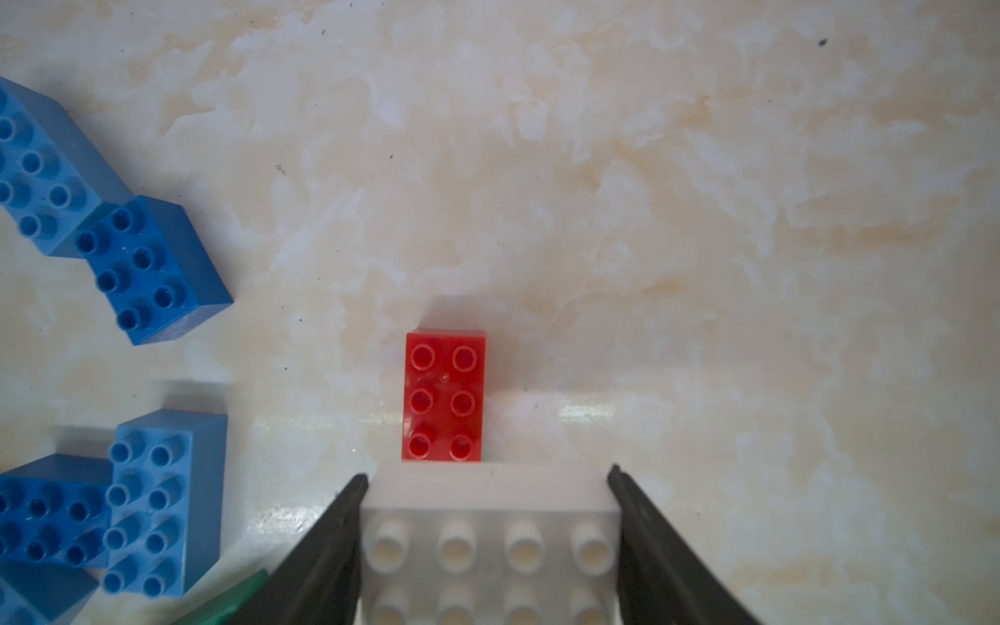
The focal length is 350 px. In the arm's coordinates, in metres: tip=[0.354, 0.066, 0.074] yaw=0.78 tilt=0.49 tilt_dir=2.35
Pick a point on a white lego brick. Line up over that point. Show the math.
White lego brick: at (490, 541)
Going straight down, the gripper lands at: (491, 502)
Error right in the picture ≈ -0.001 m
Error up in the picture ≈ 0.002 m
Picture right, in the arm's axes = (cos(yaw), sin(yaw)) = (cos(0.78), sin(0.78)) = (0.711, 0.703)
Picture up, in the arm's axes = (-sin(yaw), cos(yaw)) = (-0.703, 0.711)
Move = error right * picture right + error up * picture up = -0.001 * (0.711, 0.703) + 0.002 * (-0.703, 0.711) = (-0.002, 0.001) m
Target = tip + move = (0.354, 0.066) + (-0.002, 0.001) = (0.352, 0.067) m
Distance to move = sqrt((-0.002)^2 + 0.001^2) = 0.002 m
Lined up before the move (within 0.02 m)? 0.002 < 0.02, so yes
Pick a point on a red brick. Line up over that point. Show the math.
Red brick: at (444, 397)
Going straight down, the gripper lands at: (491, 502)
Error right in the picture ≈ -0.019 m
Error up in the picture ≈ 0.018 m
Picture right, in the arm's axes = (cos(yaw), sin(yaw)) = (cos(0.78), sin(0.78)) = (0.711, 0.703)
Picture up, in the arm's axes = (-sin(yaw), cos(yaw)) = (-0.703, 0.711)
Move = error right * picture right + error up * picture up = -0.019 * (0.711, 0.703) + 0.018 * (-0.703, 0.711) = (-0.026, -0.001) m
Target = tip + move = (0.354, 0.066) + (-0.026, -0.001) = (0.328, 0.065) m
Distance to move = sqrt((-0.026)^2 + (-0.001)^2) = 0.026 m
Lined up before the move (within 0.02 m)? 0.026 >= 0.02, so no
